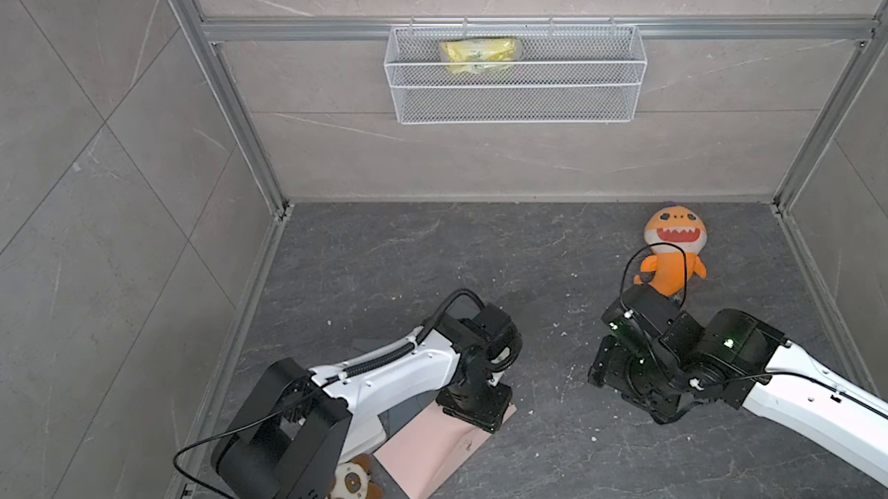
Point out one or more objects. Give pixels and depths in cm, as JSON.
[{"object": "yellow packet in basket", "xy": [482, 57], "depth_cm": 85.3}]
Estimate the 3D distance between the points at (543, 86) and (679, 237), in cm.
40.5
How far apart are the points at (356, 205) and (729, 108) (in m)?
0.834
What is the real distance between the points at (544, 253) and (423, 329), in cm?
55.8
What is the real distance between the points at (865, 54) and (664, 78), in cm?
34.9
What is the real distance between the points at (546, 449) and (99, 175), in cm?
77.6
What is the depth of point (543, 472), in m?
0.849
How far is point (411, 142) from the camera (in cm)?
114.6
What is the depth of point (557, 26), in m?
0.910
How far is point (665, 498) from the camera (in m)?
0.824
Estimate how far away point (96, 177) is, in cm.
73.0
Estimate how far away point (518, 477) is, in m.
0.846
